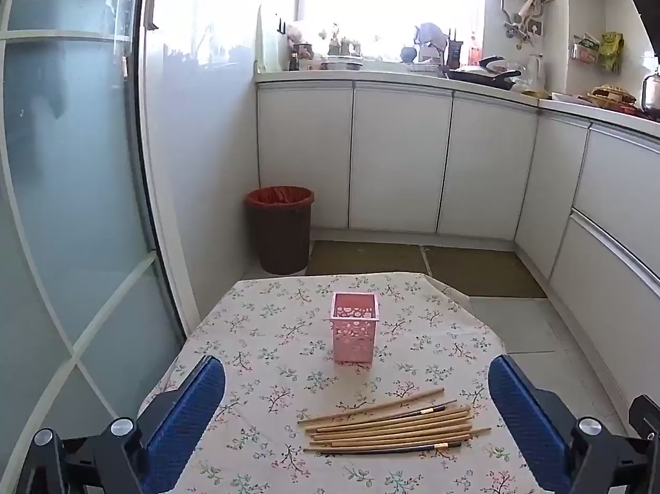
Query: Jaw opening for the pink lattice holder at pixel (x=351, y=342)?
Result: 2.7 inches
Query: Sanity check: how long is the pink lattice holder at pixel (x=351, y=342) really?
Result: 4.7 inches
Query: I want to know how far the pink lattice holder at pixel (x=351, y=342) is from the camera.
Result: 20.6 inches
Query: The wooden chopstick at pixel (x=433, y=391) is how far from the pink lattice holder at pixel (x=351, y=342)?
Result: 6.2 inches
